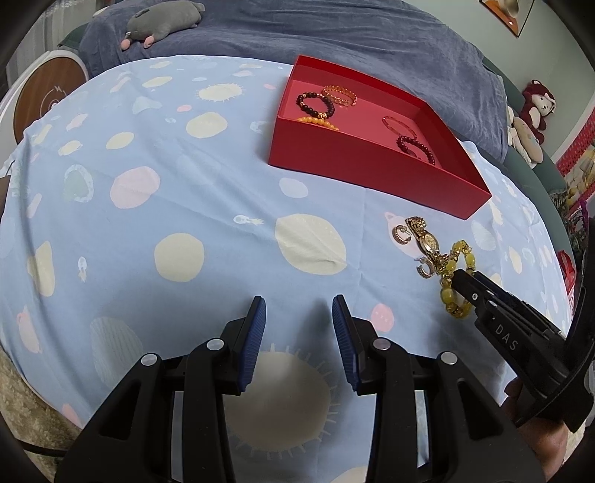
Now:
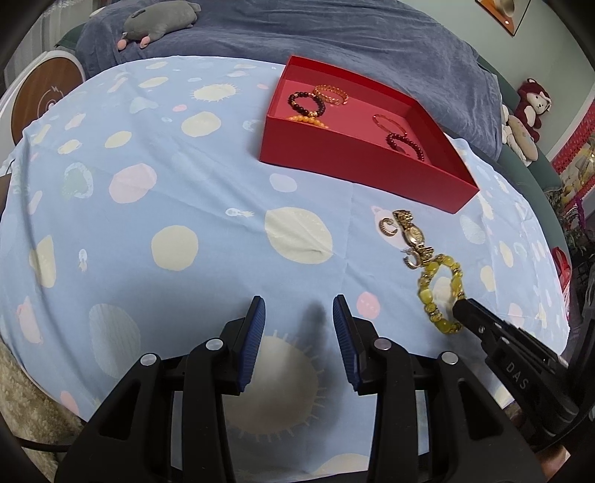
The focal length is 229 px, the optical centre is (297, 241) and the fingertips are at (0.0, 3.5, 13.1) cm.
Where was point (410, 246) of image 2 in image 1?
[425, 254]
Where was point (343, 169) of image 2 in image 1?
[354, 174]
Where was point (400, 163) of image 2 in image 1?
[412, 166]
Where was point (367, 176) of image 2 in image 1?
[378, 180]
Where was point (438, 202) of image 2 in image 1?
[450, 207]
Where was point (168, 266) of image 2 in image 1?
[172, 278]
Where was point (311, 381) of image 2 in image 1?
[323, 397]
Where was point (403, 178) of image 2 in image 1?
[415, 182]
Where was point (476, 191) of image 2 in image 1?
[489, 196]
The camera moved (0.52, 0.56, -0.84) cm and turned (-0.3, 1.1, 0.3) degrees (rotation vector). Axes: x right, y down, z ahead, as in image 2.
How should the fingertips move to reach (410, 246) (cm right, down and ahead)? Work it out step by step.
In image 1: (425, 254)
Lens distortion: too large to triangulate
Depth by eye ≈ 19.0 cm
Right of the camera ≈ 10.2 cm
Down from the camera ≈ 0.4 cm
From the fingertips = (right, down, depth) − fingertips = (10.2, 0.4, 19.0) − (0.0, 3.5, 13.1) = (10.2, -3.1, 5.9) cm
Between the fingers? no
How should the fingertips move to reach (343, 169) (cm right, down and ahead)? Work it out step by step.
In image 1: (354, 174)
Lens distortion: small
With the camera's turn undone = (354, 174) rotated by (0.3, -1.1, -0.3) degrees = (349, 173)
Shift in x = 349 − 343 = 6 px, too small to triangulate
Depth by eye ≈ 19.9 cm
Right of the camera ≈ 4.1 cm
Down from the camera ≈ -6.5 cm
From the fingertips = (right, down, depth) − fingertips = (4.1, -6.5, 19.9) − (0.0, 3.5, 13.1) = (4.1, -10.0, 6.8) cm
Between the fingers? no
